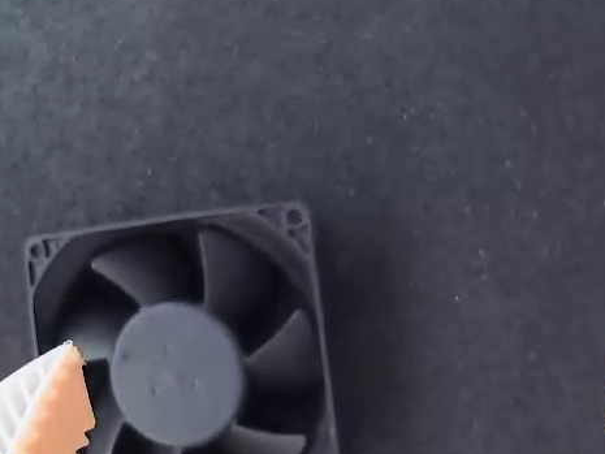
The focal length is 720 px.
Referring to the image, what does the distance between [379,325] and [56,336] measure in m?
0.11

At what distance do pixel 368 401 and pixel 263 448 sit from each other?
43mm

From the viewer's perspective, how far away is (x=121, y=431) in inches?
8.14

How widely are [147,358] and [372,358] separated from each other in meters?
0.07

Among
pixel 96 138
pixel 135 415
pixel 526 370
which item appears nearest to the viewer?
pixel 135 415

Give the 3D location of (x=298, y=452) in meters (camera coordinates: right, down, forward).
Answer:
(-0.002, 0.066, 0.204)

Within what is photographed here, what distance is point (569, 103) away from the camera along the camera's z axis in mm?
235

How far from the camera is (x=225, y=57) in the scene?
0.25m

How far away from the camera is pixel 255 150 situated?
242mm

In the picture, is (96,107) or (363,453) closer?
(363,453)

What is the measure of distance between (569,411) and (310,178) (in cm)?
11.9

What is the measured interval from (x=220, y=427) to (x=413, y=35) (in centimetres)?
14.6

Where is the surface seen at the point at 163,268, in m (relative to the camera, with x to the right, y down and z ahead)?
(-0.042, 0.012, 0.213)

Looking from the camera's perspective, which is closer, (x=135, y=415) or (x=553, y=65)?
(x=135, y=415)

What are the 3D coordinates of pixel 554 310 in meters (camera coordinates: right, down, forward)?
(0.084, 0.028, 0.228)

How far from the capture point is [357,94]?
0.793 feet

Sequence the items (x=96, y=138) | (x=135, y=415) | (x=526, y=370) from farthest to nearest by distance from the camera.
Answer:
(x=96, y=138)
(x=526, y=370)
(x=135, y=415)

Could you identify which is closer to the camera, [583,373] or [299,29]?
[583,373]

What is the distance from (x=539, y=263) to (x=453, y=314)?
34 mm

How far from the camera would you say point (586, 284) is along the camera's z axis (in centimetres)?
22.8

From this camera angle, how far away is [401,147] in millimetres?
238

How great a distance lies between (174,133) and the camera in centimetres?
24.5

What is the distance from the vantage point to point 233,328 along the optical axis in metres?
0.21
